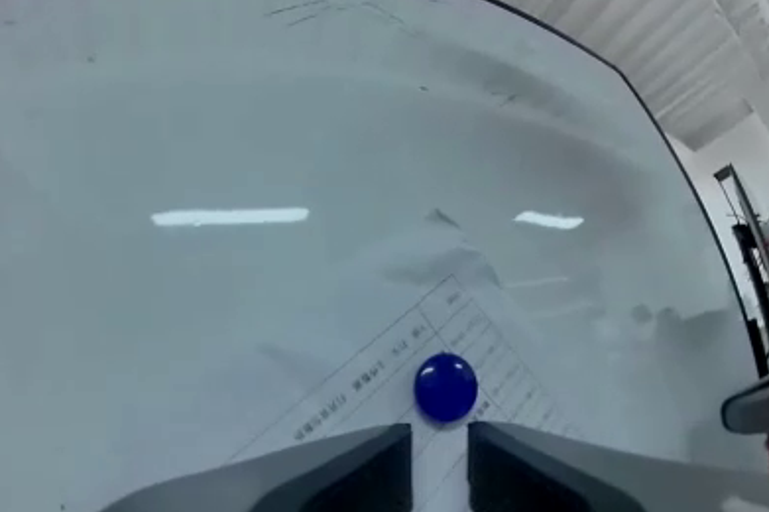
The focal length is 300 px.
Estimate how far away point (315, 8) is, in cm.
17.9
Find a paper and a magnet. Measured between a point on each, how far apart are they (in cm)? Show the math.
Paper: at (380, 365), depth ≈ 11.8 cm
Magnet: at (443, 388), depth ≈ 12.2 cm
Gap in the image plane ≈ 2.9 cm
Depth gap = 12.2 − 11.8 = 0.4 cm
Straight-line distance = √(gap in the image plane² + depth gap²) = √(2.9² + 0.4²) = 2.9 cm
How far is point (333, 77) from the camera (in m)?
0.160
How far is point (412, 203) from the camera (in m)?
0.151
